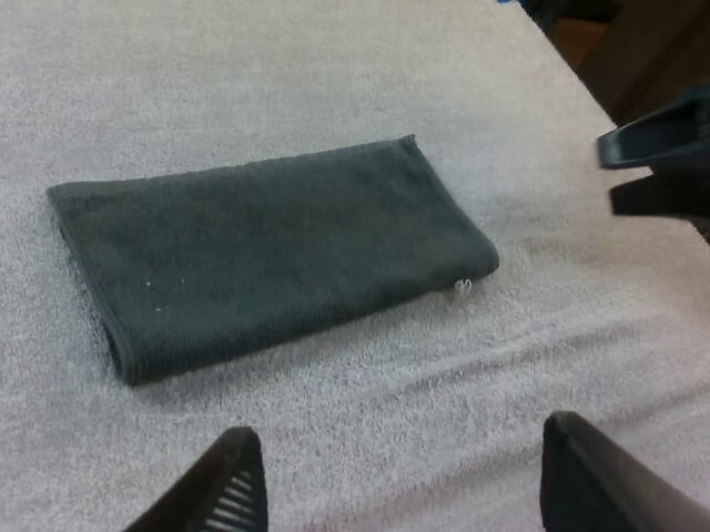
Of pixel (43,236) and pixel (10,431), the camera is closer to pixel (10,431).
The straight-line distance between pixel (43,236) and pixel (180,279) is 8 centimetres.
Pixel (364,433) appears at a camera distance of 39 centimetres.
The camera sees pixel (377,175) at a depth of 51 centimetres.
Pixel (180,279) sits 40 centimetres from the camera.
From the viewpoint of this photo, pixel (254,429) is 37 centimetres away.
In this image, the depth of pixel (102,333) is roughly 37 centimetres.
